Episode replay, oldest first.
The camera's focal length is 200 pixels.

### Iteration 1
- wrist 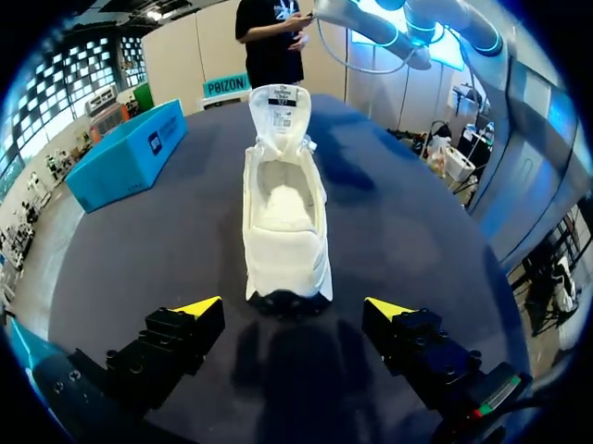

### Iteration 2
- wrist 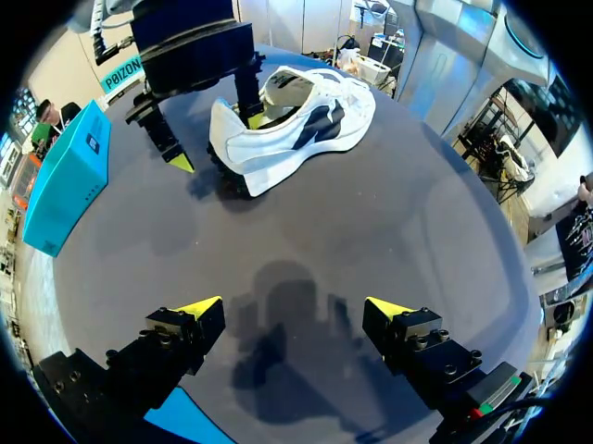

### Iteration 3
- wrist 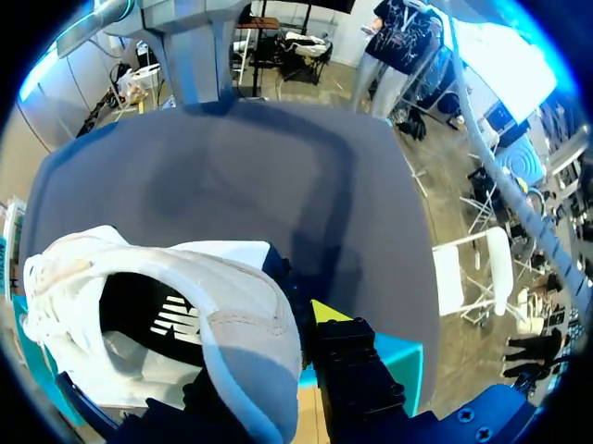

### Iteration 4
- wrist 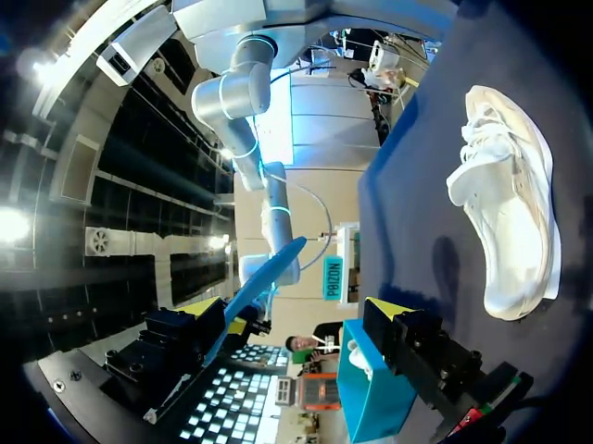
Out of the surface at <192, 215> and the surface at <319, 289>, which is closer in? surface at <319, 289>
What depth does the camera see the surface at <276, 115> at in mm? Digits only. 1685
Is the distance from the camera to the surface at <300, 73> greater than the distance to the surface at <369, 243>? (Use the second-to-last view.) Yep
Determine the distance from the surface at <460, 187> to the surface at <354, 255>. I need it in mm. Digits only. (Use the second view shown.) 267
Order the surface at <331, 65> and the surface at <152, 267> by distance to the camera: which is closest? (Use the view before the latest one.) surface at <152, 267>
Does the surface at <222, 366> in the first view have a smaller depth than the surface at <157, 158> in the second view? Yep
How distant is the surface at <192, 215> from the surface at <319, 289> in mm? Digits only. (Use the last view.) 3895
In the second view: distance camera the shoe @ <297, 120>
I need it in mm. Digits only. 189
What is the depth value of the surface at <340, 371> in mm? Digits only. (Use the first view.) 148
